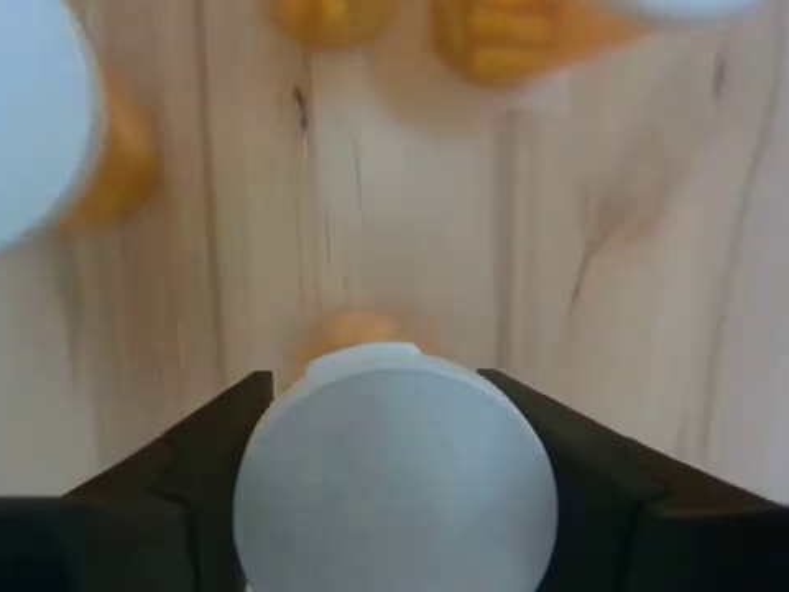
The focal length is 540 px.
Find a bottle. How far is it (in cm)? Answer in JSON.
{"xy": [507, 40], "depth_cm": 12.6}
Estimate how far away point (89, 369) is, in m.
0.141
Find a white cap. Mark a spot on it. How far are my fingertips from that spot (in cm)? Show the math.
Where the fingertips would meet: at (375, 389), depth ≈ 10.9 cm
White cap: at (396, 487), depth ≈ 7.4 cm
Ahead = object depth − fingertip depth = 7.4 − 10.9 = -3.5 cm
Right of the fingertips ≈ 0.0 cm
Down from the fingertips ≈ 0.8 cm
Distance = √(ahead² + right² + down²) = √((-3.5)² + 0.0² + 0.8²) = 3.6 cm
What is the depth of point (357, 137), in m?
0.140
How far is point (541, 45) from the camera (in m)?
0.125
